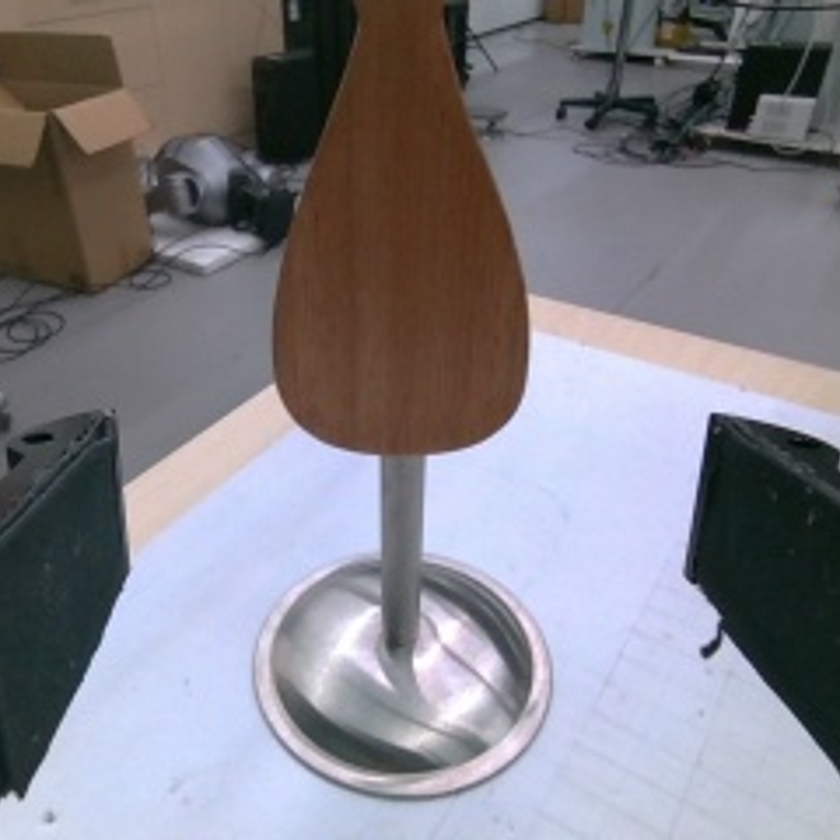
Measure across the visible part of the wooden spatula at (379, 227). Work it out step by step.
Actual size ≈ 5.6 cm
Opposite edges: (295, 227), (505, 227)
Size in the image = 505 − 295 = 210 px
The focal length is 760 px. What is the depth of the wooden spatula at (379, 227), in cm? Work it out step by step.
Depth = focal length × actual size / size in the image = 760 × 5.6 / 210 = 20.3 cm
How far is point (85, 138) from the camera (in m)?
1.964
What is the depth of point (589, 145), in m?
3.345
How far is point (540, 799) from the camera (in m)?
0.325
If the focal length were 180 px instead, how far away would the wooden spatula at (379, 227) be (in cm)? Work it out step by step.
Depth = focal length × actual size / size in the image = 180 × 5.6 / 210 = 4.8 cm
